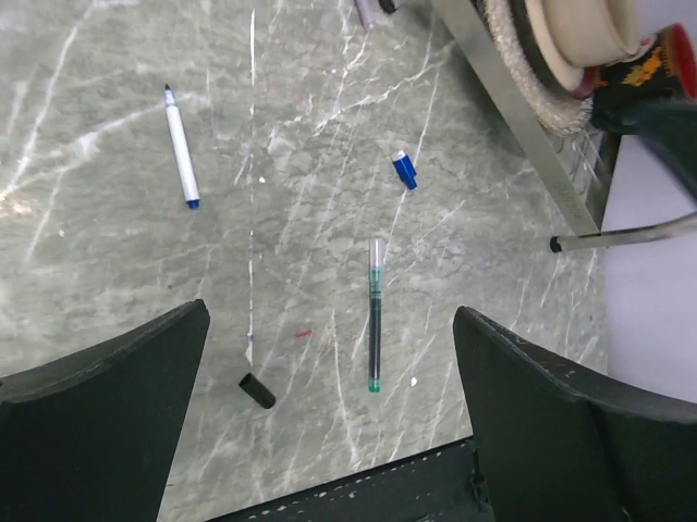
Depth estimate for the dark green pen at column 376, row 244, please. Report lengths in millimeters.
Maybe 403 millimeters.
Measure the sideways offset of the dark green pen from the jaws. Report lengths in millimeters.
It comes to 31 millimeters to the right.
